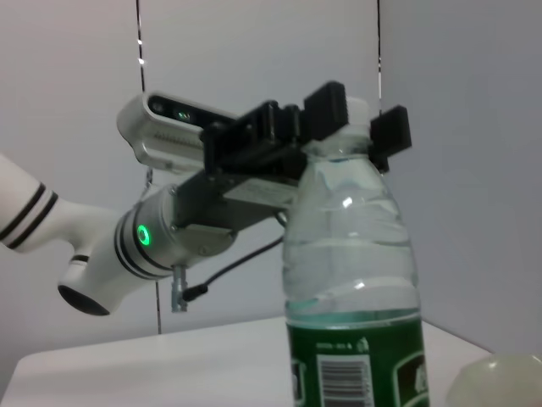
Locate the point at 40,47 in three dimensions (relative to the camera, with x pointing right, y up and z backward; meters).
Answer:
(-0.337, 0.225, -0.739)

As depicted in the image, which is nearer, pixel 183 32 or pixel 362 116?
pixel 362 116

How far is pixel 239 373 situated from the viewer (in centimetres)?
63.0

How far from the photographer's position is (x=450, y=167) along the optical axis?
74.3cm

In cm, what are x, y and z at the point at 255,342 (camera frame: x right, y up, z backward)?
(-3.1, -19.7, -74.0)

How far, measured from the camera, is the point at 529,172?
0.61m

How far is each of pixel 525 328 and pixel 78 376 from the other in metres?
0.56

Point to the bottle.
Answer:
[351,281]

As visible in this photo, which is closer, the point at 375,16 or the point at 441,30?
the point at 441,30

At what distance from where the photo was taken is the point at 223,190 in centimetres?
22.1

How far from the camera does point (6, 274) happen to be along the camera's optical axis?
2.498 feet

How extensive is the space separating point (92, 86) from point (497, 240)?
607mm

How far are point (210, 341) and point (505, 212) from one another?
0.44 metres

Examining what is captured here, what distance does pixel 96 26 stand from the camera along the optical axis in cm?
75.7

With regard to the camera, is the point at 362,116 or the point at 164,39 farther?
the point at 164,39

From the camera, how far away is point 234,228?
27.9 centimetres

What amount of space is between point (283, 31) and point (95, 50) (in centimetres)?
29.1

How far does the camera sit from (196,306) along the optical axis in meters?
0.84
